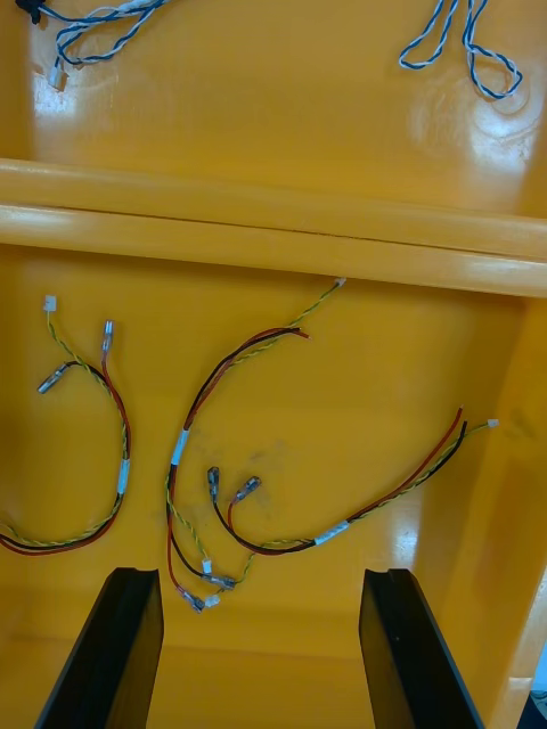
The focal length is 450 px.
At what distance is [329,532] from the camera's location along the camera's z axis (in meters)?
0.285

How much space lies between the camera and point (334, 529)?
0.284m

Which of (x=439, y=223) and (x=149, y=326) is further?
(x=149, y=326)

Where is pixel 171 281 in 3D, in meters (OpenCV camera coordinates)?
(-0.049, -0.044, 0.240)

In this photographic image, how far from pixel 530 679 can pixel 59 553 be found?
0.929 feet

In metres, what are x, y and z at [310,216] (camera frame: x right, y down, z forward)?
(0.018, -0.056, 0.171)

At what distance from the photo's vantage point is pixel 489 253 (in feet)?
0.578

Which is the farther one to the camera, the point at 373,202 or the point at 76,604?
the point at 76,604

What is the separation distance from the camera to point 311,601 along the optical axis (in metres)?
0.303

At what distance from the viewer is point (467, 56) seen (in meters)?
0.211

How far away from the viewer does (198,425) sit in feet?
0.865

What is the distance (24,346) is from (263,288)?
0.137 m

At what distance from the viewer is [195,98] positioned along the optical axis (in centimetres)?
21.5

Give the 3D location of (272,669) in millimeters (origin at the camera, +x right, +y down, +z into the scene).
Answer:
(6, 211, 307)

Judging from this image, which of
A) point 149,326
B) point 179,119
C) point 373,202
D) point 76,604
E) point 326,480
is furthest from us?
point 76,604

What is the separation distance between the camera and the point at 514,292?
7.10 inches

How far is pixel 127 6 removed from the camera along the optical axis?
0.200 meters

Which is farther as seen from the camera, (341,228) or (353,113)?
(353,113)

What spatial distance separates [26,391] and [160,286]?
99 millimetres

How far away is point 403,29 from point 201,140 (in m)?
0.108

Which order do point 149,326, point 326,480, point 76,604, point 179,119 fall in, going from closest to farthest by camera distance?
point 179,119
point 149,326
point 326,480
point 76,604

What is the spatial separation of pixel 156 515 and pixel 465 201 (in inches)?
9.95

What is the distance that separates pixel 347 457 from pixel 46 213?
0.203 m
